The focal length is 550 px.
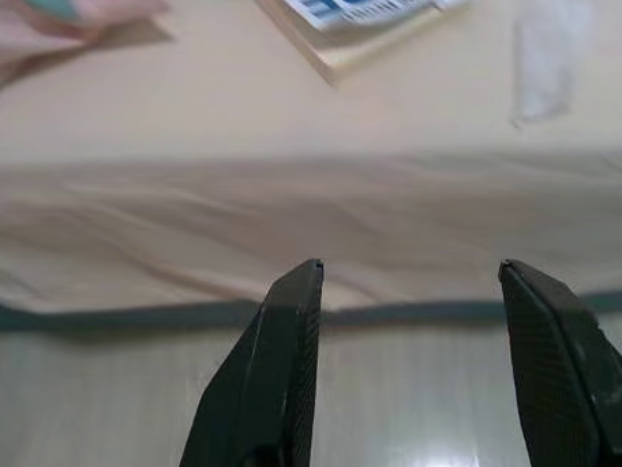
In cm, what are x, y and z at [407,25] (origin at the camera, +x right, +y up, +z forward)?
(7.5, 16.1, 41.6)

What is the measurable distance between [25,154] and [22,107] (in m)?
0.033

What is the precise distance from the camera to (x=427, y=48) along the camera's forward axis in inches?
16.40

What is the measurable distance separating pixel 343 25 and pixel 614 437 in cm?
37.3

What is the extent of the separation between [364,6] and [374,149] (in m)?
0.107

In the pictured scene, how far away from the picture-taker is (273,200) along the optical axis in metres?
0.396

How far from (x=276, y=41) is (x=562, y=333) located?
0.388 meters

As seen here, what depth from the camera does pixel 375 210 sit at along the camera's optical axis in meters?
0.388

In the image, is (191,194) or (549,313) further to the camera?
(191,194)

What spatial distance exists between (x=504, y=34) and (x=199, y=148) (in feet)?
0.817

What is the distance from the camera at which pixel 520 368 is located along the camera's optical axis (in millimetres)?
97

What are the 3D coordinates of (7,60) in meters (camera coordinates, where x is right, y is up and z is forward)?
(-0.197, 0.113, 0.374)

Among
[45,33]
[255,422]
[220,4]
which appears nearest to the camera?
[255,422]

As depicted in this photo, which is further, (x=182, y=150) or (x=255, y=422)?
(x=182, y=150)

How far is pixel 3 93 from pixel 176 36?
129 millimetres

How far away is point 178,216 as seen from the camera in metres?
0.405

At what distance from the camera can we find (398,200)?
38.5 centimetres

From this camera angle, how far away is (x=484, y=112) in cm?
39.3

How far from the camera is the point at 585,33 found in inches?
15.94

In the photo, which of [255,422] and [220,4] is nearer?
[255,422]

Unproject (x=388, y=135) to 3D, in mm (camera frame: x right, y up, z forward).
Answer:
(56, 71, 395)

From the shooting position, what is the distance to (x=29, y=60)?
39.4 cm

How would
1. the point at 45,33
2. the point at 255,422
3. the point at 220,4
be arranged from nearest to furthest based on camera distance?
1. the point at 255,422
2. the point at 45,33
3. the point at 220,4
